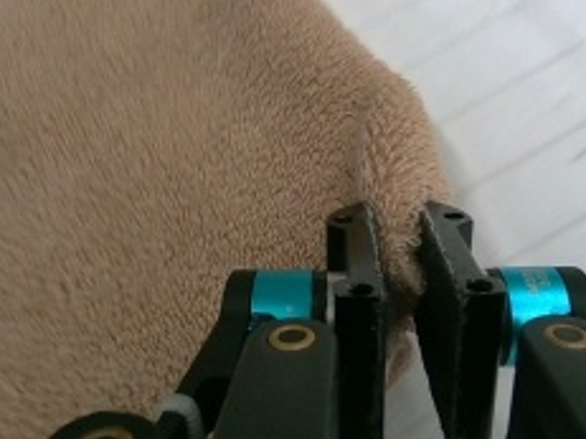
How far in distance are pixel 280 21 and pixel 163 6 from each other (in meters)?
0.04

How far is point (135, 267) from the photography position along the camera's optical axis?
0.396 feet

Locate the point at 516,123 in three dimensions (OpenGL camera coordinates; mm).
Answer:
(54, 23, -130)

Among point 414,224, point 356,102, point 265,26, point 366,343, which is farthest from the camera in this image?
point 265,26

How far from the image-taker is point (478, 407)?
0.246ft

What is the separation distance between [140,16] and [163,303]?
9.4 centimetres

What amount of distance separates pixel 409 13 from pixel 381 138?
0.199 ft

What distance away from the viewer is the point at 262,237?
116 mm

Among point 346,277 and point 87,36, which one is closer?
point 346,277

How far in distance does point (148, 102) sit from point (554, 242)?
0.345ft

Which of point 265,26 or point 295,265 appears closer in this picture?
point 295,265

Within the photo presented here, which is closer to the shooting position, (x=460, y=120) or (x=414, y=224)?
(x=414, y=224)

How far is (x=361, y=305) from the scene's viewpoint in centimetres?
7.4

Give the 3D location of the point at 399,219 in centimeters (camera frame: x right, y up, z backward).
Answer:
(1.9, 0.0, -9.8)

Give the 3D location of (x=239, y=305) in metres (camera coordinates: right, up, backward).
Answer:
(-0.007, -0.012, -0.080)

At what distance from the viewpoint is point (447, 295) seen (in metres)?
0.08

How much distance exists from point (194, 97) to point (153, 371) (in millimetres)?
70

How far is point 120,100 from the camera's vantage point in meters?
0.15

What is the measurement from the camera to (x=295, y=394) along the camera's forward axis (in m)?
0.06

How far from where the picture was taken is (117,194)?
0.438ft

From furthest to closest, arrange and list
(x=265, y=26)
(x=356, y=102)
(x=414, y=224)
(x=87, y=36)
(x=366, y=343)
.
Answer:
(x=87, y=36) > (x=265, y=26) > (x=356, y=102) > (x=414, y=224) > (x=366, y=343)

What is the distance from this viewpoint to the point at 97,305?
0.386 feet

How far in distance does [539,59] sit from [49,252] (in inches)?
5.01
